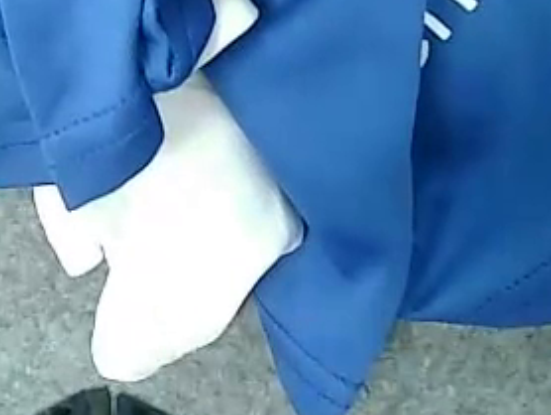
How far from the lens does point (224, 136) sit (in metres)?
0.208

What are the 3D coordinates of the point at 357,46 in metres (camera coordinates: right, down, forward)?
(0.017, -0.034, 0.198)

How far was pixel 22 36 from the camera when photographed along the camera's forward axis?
0.165 metres

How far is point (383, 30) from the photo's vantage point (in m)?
0.198

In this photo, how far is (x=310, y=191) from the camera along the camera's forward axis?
20.7 cm

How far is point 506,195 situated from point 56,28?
113 mm

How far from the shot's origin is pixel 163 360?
24.0cm

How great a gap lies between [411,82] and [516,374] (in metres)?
0.098

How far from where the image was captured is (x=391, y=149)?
201 millimetres

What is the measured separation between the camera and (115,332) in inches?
9.12

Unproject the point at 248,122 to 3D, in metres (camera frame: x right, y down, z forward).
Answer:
(-0.006, -0.019, 0.205)

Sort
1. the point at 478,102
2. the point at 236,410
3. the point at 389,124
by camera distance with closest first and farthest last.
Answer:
the point at 389,124, the point at 478,102, the point at 236,410

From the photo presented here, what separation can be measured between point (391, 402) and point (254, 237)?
74 millimetres

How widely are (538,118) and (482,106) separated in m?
0.013

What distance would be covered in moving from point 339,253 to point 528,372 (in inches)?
2.92

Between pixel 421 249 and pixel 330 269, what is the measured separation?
0.074 ft

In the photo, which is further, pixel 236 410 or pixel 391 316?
pixel 236 410

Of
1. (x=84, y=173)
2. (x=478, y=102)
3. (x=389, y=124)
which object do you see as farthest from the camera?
(x=478, y=102)

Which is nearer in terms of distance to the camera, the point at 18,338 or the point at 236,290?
the point at 236,290

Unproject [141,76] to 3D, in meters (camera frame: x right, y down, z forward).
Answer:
(-0.025, -0.025, 0.167)

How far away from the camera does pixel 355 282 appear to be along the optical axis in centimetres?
21.6

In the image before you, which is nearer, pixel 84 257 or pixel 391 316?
pixel 391 316

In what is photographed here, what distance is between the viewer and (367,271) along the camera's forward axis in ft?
0.695
